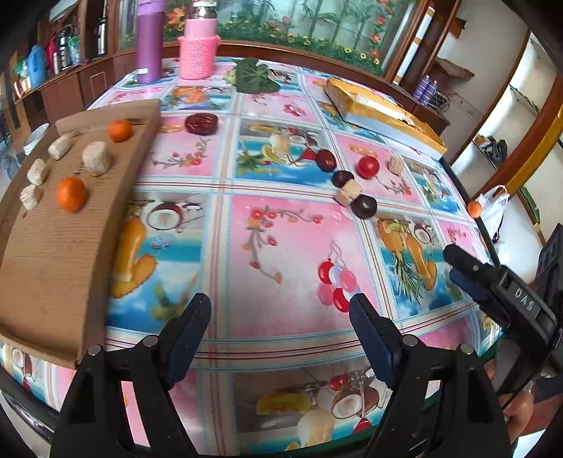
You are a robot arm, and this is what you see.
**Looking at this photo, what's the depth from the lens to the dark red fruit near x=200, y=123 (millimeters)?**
223mm

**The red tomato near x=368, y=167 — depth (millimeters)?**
247mm

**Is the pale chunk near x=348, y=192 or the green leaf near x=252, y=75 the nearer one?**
the pale chunk

